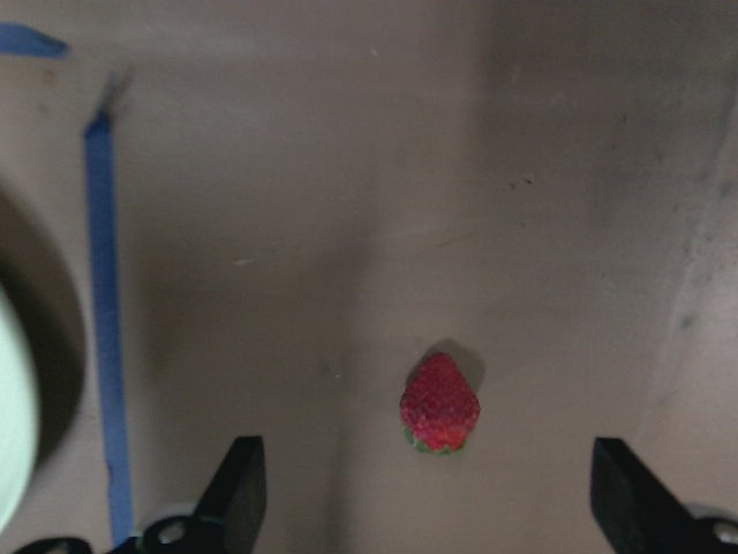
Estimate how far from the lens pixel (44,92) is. Its depth is about 18.2 centimetres.
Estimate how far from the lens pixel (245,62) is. Its depth is about 18.6 centimetres.
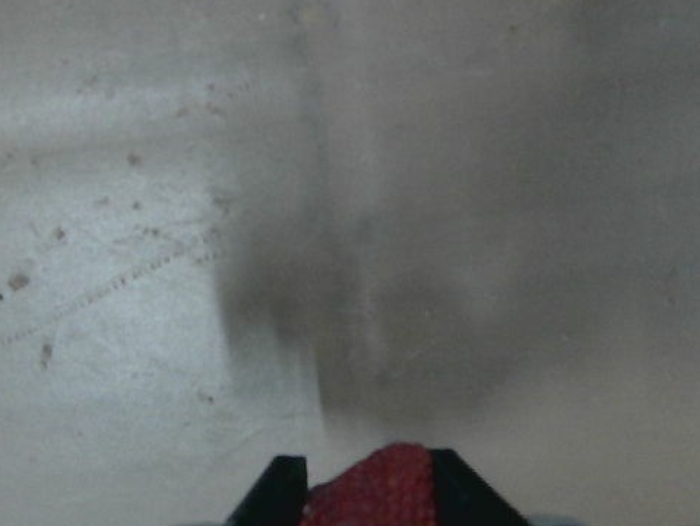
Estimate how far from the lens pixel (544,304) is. Its depth is about 16.0 centimetres.
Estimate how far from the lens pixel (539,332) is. Its depth is about 16.2 centimetres.
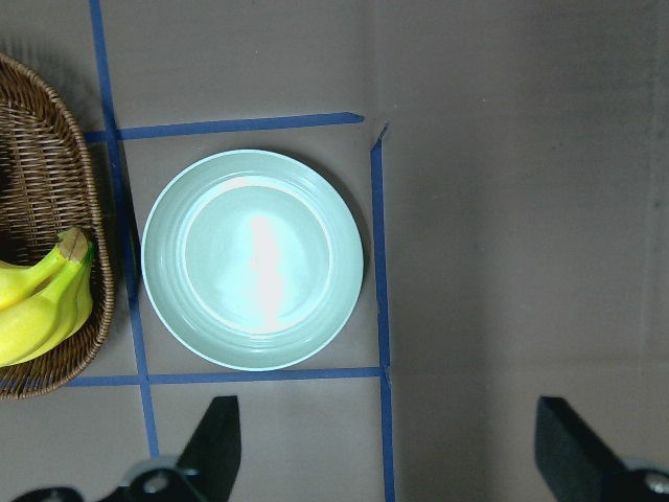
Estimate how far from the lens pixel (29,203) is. Its depth is about 44.1 centimetres.
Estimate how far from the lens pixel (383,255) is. Its depth is about 44.7 centimetres.
